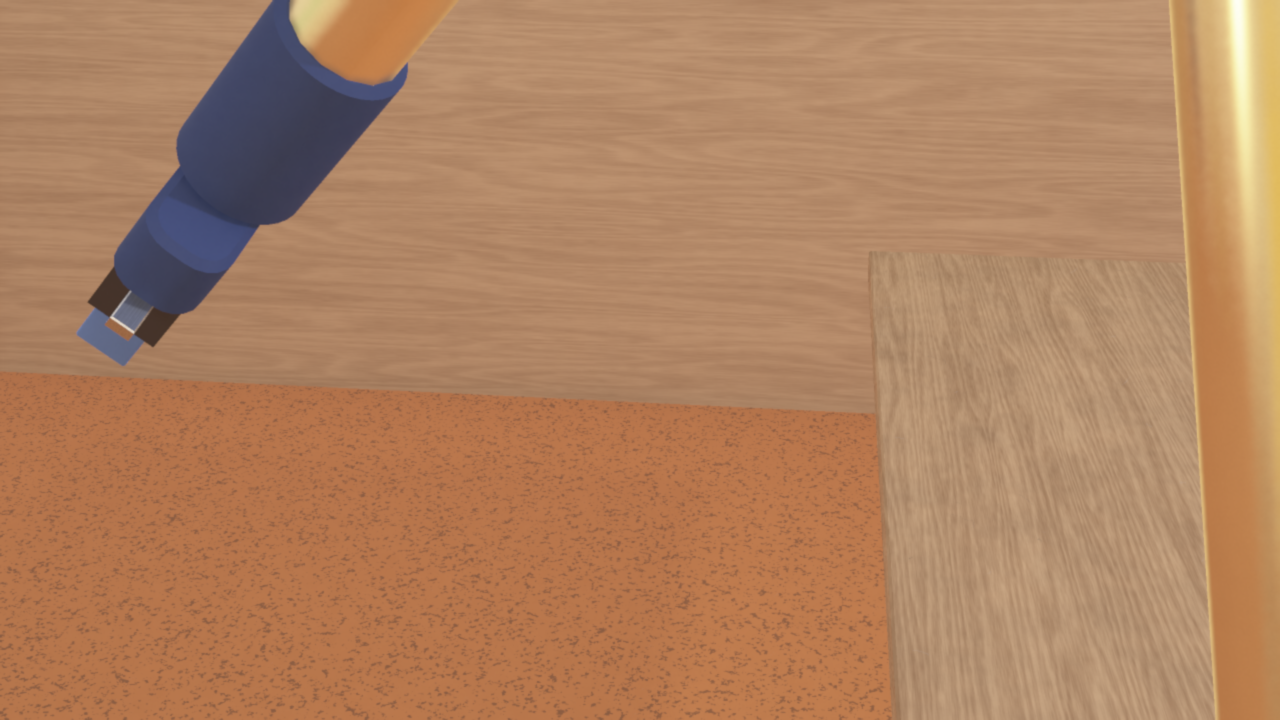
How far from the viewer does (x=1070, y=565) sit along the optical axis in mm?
1014

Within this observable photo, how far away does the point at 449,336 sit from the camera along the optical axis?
139.27 inches

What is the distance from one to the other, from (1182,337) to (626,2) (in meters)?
2.013

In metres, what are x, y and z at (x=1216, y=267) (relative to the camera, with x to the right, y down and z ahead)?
(0.153, -0.024, 0.418)

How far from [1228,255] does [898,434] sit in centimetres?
80.3

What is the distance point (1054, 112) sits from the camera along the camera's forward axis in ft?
10.539

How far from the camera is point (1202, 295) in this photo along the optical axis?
42.6cm

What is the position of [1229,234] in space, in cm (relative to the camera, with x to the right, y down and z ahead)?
(15.4, -3.3, 41.3)

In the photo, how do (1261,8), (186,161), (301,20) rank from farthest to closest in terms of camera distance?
(186,161) → (301,20) → (1261,8)

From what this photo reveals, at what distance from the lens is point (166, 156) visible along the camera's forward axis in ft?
11.368

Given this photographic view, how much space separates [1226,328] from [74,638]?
2.450 meters

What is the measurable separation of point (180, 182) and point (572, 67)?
2805 mm

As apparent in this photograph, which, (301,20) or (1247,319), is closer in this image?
(1247,319)

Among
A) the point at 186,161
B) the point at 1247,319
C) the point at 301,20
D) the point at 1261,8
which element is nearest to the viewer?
the point at 1261,8

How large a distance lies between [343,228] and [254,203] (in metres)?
2.992

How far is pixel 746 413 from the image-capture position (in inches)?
137.11

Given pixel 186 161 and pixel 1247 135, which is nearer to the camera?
pixel 1247 135

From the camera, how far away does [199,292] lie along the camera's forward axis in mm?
544

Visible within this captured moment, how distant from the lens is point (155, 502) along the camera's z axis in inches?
119.97

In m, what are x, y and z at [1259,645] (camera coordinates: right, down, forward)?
(0.174, 0.080, 0.444)

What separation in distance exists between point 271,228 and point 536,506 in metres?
0.958

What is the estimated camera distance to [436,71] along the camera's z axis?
3.329m
